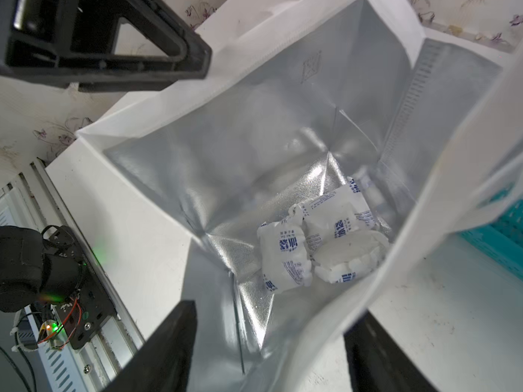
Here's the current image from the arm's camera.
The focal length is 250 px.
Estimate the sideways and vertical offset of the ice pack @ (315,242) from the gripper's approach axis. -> 6.6 centimeters to the right, then 14.8 centimeters down
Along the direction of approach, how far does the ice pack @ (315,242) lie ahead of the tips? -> 20.5 centimeters
